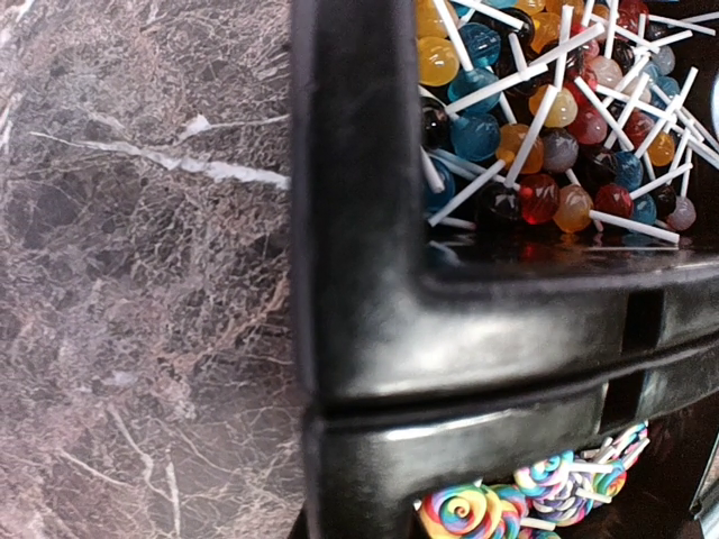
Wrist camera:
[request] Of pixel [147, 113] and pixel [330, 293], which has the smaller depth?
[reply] Pixel [330, 293].
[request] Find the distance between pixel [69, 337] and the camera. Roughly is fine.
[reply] 124 millimeters.
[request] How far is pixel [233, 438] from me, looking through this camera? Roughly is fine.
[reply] 134 millimeters.
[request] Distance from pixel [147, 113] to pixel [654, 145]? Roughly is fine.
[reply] 187 millimeters.
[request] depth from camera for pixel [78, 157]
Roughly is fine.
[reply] 117 millimeters.
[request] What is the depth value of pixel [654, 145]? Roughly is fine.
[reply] 106 millimeters.
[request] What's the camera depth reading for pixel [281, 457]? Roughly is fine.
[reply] 137 millimeters.
